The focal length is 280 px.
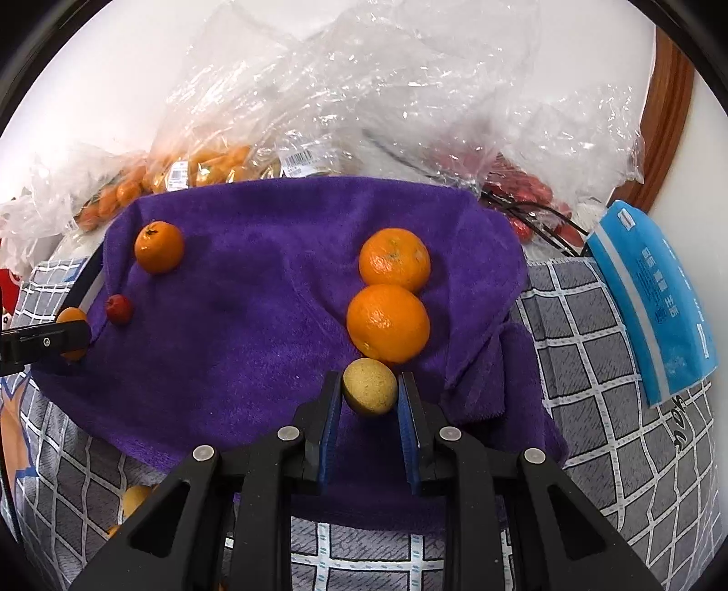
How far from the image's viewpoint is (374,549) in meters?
0.091

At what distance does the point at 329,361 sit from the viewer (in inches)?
5.62

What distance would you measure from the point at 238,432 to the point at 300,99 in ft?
0.869

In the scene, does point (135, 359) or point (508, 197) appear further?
point (508, 197)

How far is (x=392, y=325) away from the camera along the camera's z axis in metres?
0.121

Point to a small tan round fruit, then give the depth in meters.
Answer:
(369, 385), 0.105 meters

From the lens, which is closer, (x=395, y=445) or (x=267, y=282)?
(x=395, y=445)

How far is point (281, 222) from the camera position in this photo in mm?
204

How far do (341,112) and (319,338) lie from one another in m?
0.175

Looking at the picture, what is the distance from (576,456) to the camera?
10.9 centimetres

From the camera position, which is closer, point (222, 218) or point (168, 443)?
point (168, 443)

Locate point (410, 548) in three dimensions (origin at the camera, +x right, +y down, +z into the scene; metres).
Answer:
(0.018, 0.106, 0.090)

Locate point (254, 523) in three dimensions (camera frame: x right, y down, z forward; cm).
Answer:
(-2.3, 4.3, 4.1)

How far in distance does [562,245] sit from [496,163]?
0.101 metres

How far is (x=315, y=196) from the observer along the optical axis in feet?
0.644

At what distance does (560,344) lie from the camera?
0.498ft

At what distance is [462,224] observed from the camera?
7.13 inches

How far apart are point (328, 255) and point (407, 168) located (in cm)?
11.1
